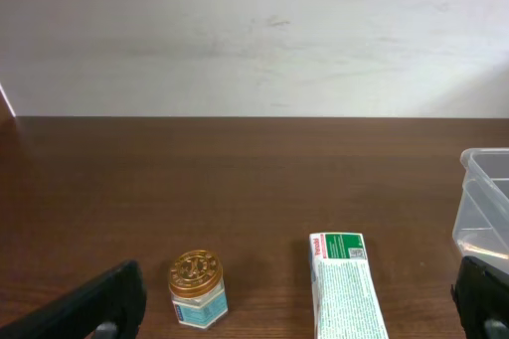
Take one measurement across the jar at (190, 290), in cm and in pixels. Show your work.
Real size ≈ 3.9 cm
Edge pixels: (171, 293), (224, 286)
Size in the image = sqrt((224 - 171)^2 + (293 - 286)^2) = 53 px
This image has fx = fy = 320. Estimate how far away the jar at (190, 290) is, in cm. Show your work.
Distance = focal length * real size / size in the image = 320 * 3.9 / 53 = 23.5 cm
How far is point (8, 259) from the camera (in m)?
0.32
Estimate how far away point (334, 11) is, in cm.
53.8
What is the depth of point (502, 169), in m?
0.31
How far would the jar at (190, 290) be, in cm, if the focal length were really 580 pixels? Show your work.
Distance = focal length * real size / size in the image = 580 * 3.9 / 53 = 42.7 cm
